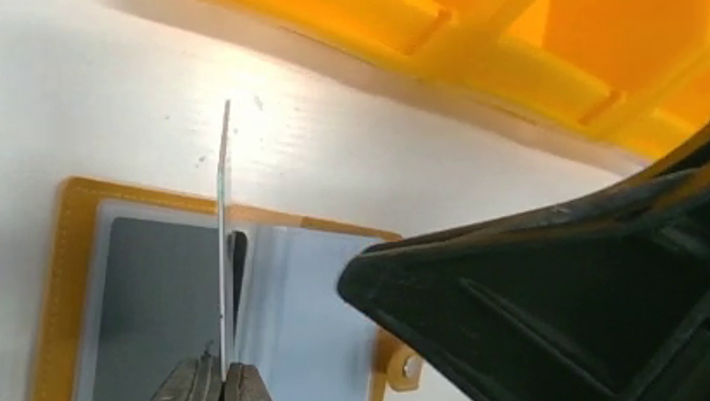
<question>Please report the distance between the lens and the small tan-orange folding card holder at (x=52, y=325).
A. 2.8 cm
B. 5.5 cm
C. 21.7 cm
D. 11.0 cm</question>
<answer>C</answer>
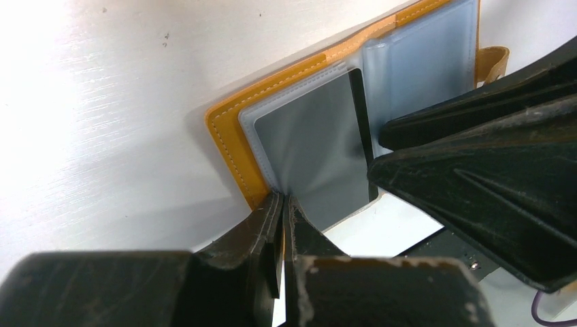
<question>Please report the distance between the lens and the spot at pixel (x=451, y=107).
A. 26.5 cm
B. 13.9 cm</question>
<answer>B</answer>
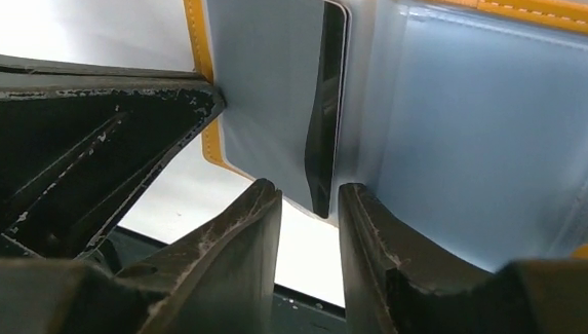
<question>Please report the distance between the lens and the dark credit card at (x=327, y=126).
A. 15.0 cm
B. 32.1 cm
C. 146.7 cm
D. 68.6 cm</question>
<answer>A</answer>
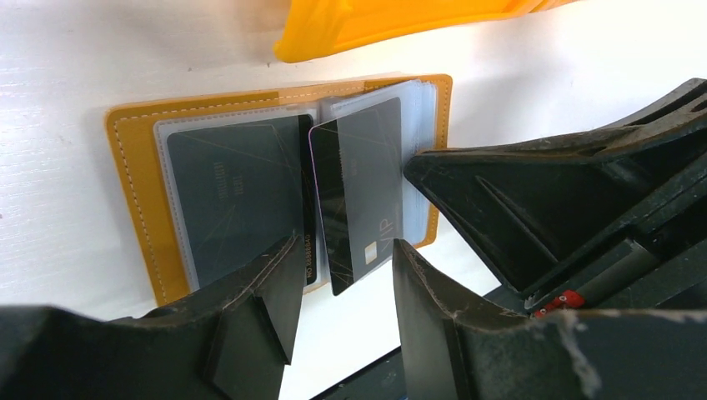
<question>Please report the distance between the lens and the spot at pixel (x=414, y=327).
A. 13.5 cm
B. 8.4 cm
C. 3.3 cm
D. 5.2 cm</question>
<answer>B</answer>
